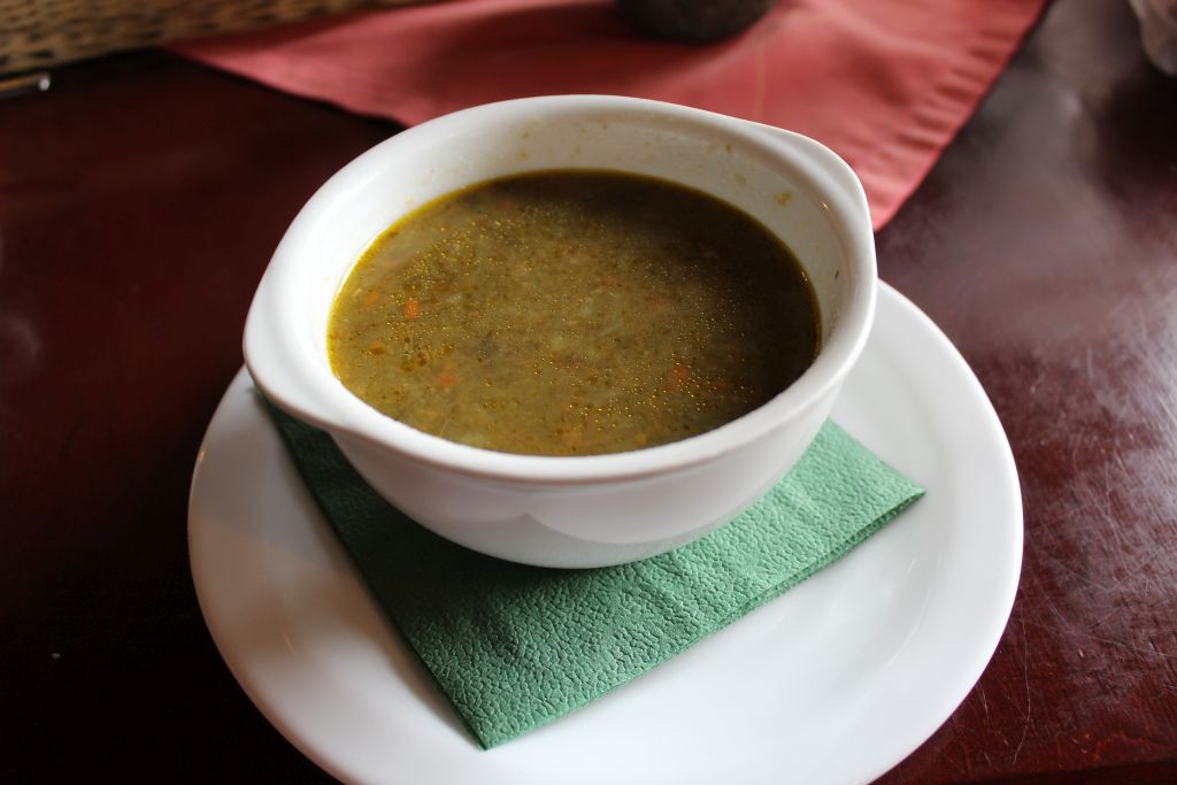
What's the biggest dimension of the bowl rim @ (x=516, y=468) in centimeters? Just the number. 13.0
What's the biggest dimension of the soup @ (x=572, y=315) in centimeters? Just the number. 11.7
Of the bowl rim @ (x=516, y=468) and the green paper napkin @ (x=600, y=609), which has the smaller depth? bowl rim
